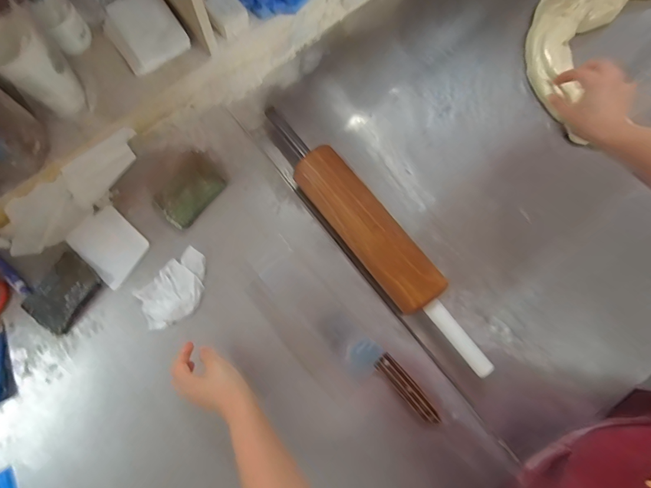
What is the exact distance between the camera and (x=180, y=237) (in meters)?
0.591

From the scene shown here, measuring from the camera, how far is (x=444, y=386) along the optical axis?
22.53 inches

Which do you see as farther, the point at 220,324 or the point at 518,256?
the point at 518,256

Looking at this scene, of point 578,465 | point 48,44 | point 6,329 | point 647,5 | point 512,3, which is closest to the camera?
point 578,465

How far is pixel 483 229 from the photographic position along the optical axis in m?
0.629

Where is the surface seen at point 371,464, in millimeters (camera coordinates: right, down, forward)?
(65, 319, 536)

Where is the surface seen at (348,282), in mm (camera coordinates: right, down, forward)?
(36, 62, 599)

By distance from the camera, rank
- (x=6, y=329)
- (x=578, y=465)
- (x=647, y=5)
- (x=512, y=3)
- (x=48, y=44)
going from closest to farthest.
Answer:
(x=578, y=465)
(x=48, y=44)
(x=6, y=329)
(x=647, y=5)
(x=512, y=3)

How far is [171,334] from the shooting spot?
1.822 feet

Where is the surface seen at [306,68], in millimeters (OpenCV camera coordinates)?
(-38, -340, 704)

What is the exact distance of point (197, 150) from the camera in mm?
640

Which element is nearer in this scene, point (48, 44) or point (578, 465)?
point (578, 465)

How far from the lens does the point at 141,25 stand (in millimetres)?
583

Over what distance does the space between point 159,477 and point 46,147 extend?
0.542 meters

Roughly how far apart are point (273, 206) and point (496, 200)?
0.379 m

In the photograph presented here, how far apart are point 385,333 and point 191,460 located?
0.361 m

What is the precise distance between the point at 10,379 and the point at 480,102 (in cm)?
90.8

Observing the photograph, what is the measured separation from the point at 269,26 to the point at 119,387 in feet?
2.147

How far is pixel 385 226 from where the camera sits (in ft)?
1.804

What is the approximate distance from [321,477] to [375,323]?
23.2 cm

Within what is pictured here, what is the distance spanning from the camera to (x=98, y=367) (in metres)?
0.544

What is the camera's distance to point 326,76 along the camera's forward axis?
70.8cm

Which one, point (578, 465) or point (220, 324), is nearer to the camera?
point (578, 465)
